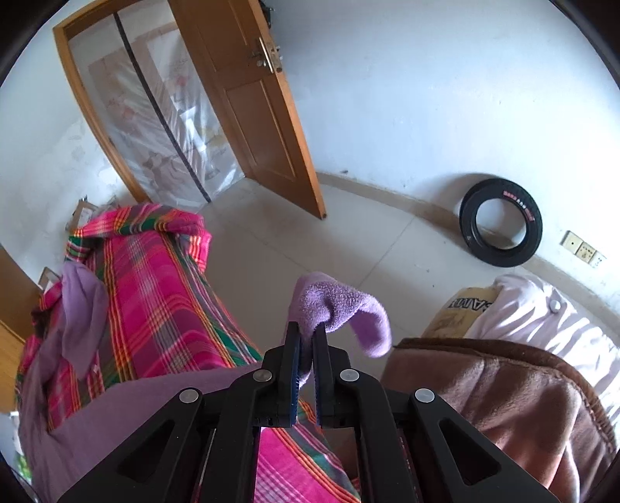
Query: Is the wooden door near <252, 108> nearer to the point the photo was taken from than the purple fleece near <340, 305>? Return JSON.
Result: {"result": false}
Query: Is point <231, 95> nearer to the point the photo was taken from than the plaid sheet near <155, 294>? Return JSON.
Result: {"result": false}
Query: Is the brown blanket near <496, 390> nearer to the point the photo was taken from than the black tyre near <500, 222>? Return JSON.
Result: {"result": true}
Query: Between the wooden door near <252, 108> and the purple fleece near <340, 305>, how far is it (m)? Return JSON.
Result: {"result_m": 1.298}
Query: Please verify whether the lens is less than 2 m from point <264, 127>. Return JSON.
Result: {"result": true}
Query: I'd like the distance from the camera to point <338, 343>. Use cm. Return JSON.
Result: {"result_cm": 86.9}
